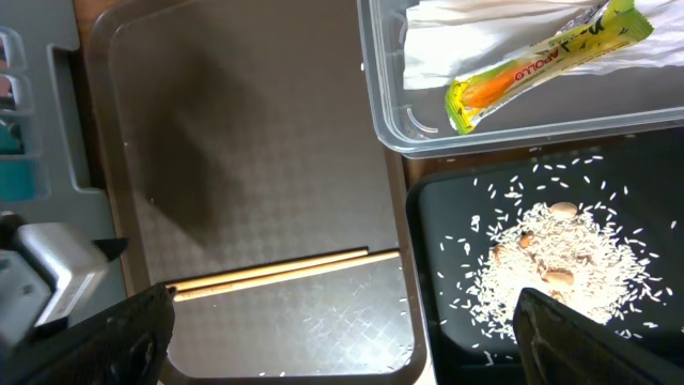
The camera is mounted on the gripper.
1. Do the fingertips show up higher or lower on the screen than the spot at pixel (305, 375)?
Higher.
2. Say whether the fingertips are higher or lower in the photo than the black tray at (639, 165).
Lower.
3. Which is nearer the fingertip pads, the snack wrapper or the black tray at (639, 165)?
The snack wrapper.
